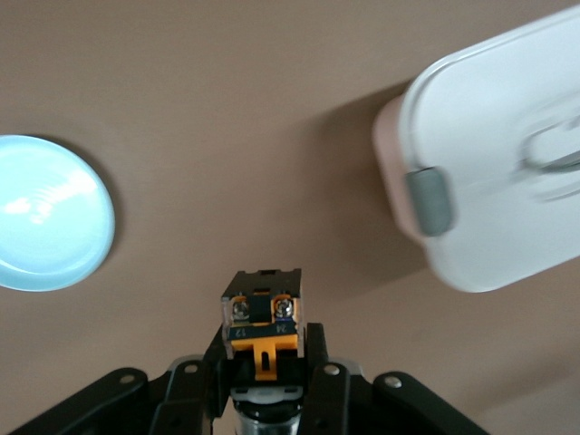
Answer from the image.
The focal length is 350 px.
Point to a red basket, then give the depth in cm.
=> The camera can't see the red basket from here.
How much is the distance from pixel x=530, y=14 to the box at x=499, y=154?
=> Around 26.8cm.
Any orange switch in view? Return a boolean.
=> True
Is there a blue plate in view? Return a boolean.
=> True
